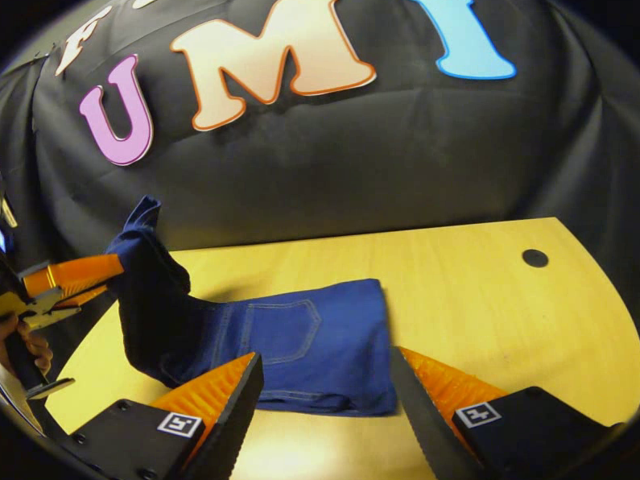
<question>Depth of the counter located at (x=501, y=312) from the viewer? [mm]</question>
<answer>Roughly 304 millimeters from the viewpoint.</answer>
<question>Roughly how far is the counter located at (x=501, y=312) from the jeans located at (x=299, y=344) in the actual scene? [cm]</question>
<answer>I'd say 30.3 centimeters.</answer>
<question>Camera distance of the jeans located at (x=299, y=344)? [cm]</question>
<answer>Roughly 32.0 centimeters.</answer>
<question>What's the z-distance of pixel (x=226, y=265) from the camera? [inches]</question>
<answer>24.3 inches.</answer>
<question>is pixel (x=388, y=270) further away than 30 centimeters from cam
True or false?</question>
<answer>True.</answer>
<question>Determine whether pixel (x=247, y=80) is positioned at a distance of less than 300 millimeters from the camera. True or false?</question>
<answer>False.</answer>
